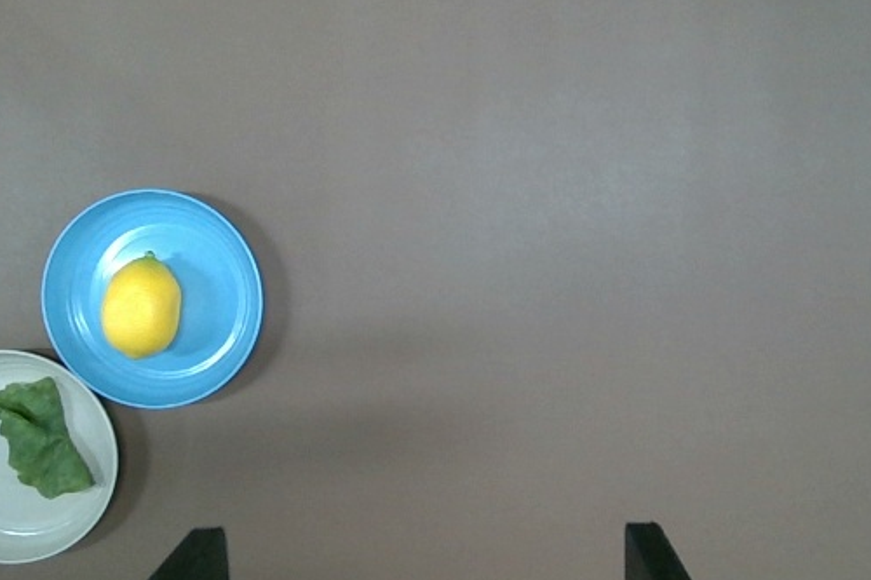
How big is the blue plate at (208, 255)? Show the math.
True span ≈ 19.8 cm
Opposite edges: (42, 299), (262, 299)
Apparent span = 262 − 42 = 220 px
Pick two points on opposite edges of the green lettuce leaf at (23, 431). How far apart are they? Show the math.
True span ≈ 11.1 cm
Opposite edges: (6, 387), (50, 497)
Apparent span = √((50 − 6)² + (497 − 387)²) = 118 px
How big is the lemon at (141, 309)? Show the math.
True span ≈ 7.7 cm
Opposite edges: (119, 271), (164, 349)
Apparent span = √((164 − 119)² + (349 − 271)²) = 90 px
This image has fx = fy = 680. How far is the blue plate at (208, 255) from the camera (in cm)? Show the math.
Depth = focal length × true span / apparent span = 680 × 19.8 / 220 = 61.2 cm
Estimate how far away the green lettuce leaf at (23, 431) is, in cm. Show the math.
Depth = focal length × true span / apparent span = 680 × 11.1 / 118 = 64.0 cm
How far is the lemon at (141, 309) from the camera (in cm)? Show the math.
Depth = focal length × true span / apparent span = 680 × 7.7 / 90 = 58.2 cm
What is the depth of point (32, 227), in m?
0.625
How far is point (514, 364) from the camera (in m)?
0.636
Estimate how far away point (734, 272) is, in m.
0.632
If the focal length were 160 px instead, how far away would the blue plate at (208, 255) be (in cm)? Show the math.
Depth = focal length × true span / apparent span = 160 × 19.8 / 220 = 14.4 cm
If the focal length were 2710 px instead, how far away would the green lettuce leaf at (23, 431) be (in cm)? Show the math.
Depth = focal length × true span / apparent span = 2710 × 11.1 / 118 = 254.9 cm
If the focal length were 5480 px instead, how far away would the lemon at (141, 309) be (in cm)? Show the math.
Depth = focal length × true span / apparent span = 5480 × 7.7 / 90 = 468.8 cm
